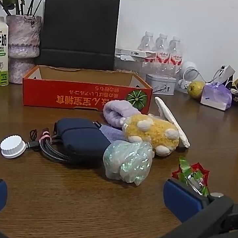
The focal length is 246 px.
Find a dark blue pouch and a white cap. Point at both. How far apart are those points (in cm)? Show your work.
Dark blue pouch: pixel (82, 138), depth ≈ 36.6 cm
White cap: pixel (13, 146), depth ≈ 36.5 cm
Offset across the image ≈ 10.8 cm
Depth offset = 36.6 - 36.5 = 0.1 cm
Total distance = sqrt(offset across the image^2 + depth offset^2) = sqrt(10.8^2 + 0.1^2) = 10.8 cm
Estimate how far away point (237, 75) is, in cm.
101.5
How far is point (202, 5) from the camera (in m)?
0.89
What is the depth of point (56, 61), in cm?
81.3
